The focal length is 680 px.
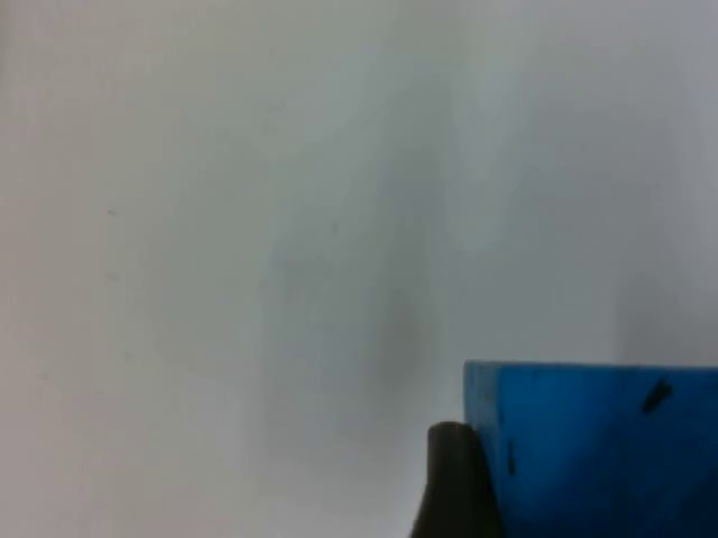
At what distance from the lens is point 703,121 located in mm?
216

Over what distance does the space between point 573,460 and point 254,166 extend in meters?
0.169

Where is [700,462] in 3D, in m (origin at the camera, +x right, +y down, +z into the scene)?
(0.044, 0.022, 0.088)

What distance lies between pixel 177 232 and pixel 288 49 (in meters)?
0.074

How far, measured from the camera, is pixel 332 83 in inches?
9.21

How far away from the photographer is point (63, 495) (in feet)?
0.731

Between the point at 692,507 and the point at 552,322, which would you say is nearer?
the point at 692,507

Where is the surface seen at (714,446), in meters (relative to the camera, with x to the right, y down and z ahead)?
(0.046, 0.020, 0.088)

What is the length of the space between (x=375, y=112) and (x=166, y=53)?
78mm

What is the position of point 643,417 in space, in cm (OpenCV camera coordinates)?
(3.7, 1.7, 8.9)

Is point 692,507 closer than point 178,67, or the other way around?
point 692,507

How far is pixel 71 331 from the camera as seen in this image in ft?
0.759

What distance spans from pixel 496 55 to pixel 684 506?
17.5 centimetres

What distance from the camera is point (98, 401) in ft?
0.743

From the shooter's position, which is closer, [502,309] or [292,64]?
[502,309]

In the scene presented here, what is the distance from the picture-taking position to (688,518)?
88mm

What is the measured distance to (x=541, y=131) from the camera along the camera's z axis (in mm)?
222

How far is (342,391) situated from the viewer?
0.217m

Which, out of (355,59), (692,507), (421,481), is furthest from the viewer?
(355,59)

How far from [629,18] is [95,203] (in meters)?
0.189

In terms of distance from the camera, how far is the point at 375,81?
23.2 cm

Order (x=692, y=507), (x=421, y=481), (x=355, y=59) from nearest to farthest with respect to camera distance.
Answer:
(x=692, y=507)
(x=421, y=481)
(x=355, y=59)

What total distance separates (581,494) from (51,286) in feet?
0.655
